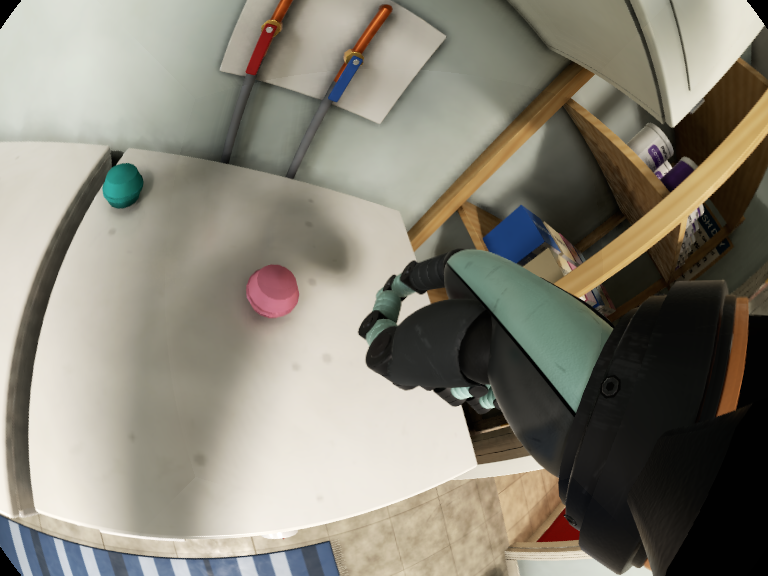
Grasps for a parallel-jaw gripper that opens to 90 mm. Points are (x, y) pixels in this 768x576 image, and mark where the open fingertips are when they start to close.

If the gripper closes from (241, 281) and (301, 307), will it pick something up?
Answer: Yes

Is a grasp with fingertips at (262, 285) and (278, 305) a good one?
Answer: No

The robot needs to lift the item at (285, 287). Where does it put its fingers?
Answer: [[238, 280], [303, 309]]

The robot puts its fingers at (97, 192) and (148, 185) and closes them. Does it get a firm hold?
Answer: Yes

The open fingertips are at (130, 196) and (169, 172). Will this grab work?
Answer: No

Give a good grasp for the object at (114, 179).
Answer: [[102, 202], [144, 177]]

